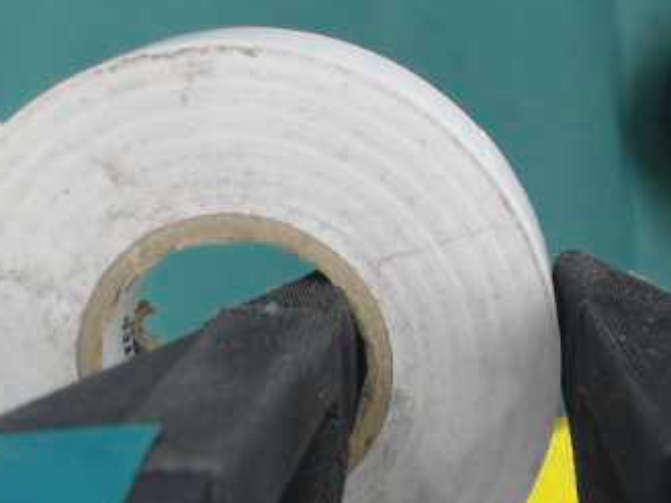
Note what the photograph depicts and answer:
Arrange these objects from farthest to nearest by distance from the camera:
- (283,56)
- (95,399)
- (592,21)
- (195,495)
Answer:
(592,21) > (283,56) > (95,399) > (195,495)

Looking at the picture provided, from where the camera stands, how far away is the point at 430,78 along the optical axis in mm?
367

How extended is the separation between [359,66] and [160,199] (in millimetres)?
25

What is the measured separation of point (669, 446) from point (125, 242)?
70mm

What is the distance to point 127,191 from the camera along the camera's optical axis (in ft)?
0.460

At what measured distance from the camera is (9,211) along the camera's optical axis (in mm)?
142

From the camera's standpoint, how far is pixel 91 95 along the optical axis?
13.8 centimetres

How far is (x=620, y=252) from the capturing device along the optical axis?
0.362 metres

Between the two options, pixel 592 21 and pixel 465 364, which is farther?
pixel 592 21

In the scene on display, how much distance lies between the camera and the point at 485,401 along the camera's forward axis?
0.486 ft

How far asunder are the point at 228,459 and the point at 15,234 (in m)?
0.060

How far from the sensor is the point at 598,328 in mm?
125

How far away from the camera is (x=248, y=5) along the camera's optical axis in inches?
14.61

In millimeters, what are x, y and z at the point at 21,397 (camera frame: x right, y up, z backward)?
(-35, -16, -147)

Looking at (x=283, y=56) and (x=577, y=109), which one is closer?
(x=283, y=56)

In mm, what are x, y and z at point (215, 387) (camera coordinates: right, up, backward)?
(-10, -11, -107)

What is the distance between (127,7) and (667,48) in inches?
6.03

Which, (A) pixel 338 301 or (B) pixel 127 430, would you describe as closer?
(B) pixel 127 430

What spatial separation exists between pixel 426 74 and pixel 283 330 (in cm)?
25.0

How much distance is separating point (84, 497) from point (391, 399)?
66mm

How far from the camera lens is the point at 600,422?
0.402 feet

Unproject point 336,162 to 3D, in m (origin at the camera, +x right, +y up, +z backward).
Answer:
(0.000, 0.009, -0.139)

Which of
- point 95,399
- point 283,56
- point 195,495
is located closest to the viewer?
point 195,495
